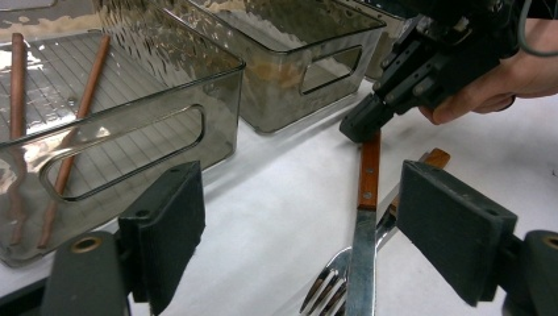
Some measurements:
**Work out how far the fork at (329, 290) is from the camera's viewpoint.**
16.2 cm

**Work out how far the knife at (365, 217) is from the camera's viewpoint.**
19.4 cm

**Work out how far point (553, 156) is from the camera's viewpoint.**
29.8 cm

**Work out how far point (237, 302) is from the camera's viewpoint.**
15.1 cm

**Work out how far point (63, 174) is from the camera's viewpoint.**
17.7 cm

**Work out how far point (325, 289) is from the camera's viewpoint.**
16.2 cm

